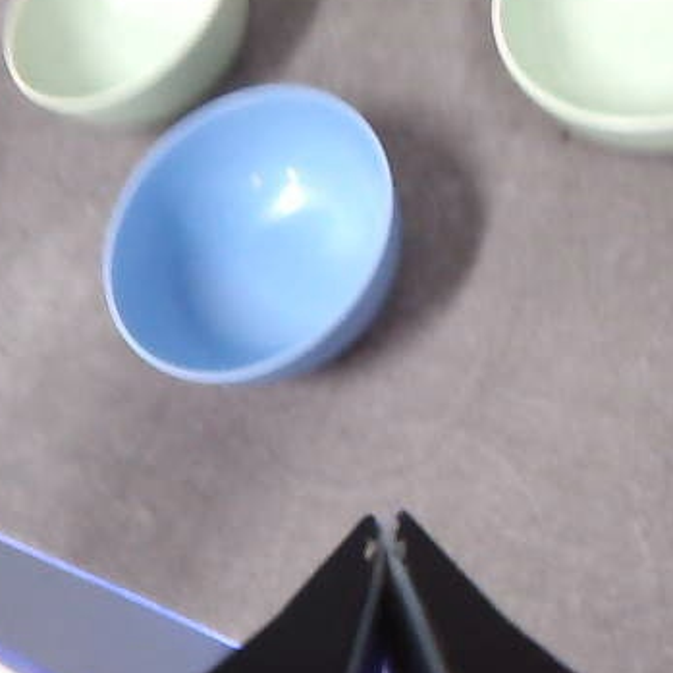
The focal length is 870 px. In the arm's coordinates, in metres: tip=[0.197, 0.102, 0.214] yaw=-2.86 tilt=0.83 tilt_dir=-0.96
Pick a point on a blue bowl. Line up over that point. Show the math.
Blue bowl: pixel (249, 261)
Where the gripper would land: (574, 655)
Gap right in the picture ≈ -0.141 m
Gap up in the picture ≈ 0.185 m
Picture right, in the arm's axes = (cos(yaw), sin(yaw)) = (cos(-2.86), sin(-2.86)) = (-0.961, -0.278)
Picture up, in the arm's axes = (-sin(yaw), cos(yaw)) = (0.278, -0.961)
Move = gap right * picture right + gap up * picture up = -0.141 * (-0.961, -0.278) + 0.185 * (0.278, -0.961) = (0.187, -0.139) m
New position = tip + move = (0.197, 0.102) + (0.187, -0.139) = (0.384, -0.037) m
Distance to move = sqrt(0.187^2 + (-0.139)^2) = 0.233 m
Lined up before moving (within 0.02 m)? 0.233 >= 0.02, so no
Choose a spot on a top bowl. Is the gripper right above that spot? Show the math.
Top bowl: pixel (126, 20)
Where the gripper would land: (574, 655)
Gap right in the picture ≈ -0.220 m
Gap up in the picture ≈ 0.345 m
Picture right, in the arm's axes = (cos(yaw), sin(yaw)) = (cos(-2.86), sin(-2.86)) = (-0.961, -0.278)
Picture up, in the arm's axes = (-sin(yaw), cos(yaw)) = (0.278, -0.961)
Move = gap right * picture right + gap up * picture up = -0.220 * (-0.961, -0.278) + 0.345 * (0.278, -0.961) = (0.307, -0.270) m
New position = tip + move = (0.197, 0.102) + (0.307, -0.270) = (0.504, -0.168) m
Distance to move = sqrt(0.307^2 + (-0.270)^2) = 0.409 m
Lined up (within 0.02 m)? 0.409 >= 0.02, so no
